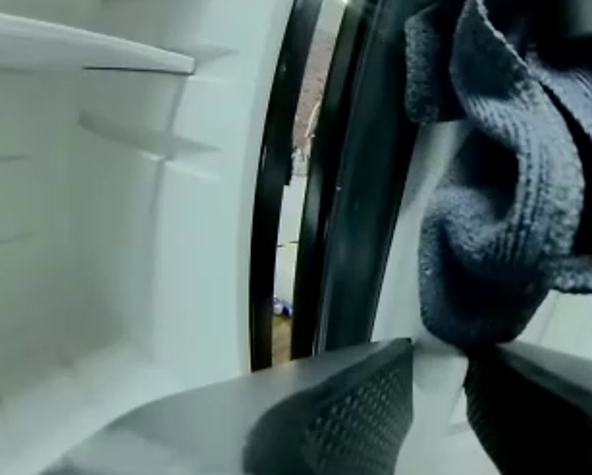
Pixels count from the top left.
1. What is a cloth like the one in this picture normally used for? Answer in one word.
Cleaning
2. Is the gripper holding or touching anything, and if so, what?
Yes, the gripper's fingertips appear to be touching a bunched-up, dark blue-grey piece of fabric.
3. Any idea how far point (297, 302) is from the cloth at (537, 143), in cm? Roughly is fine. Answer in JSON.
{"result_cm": 11}
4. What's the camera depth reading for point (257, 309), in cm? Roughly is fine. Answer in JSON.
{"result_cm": 15}
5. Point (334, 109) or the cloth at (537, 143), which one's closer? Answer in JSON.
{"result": "cloth at (537, 143)"}
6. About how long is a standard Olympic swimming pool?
A standard Olympic swimming pool is 50 metres long.
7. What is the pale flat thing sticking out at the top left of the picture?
It is a white shelf inside a white, open compartment that looks like a fridge.
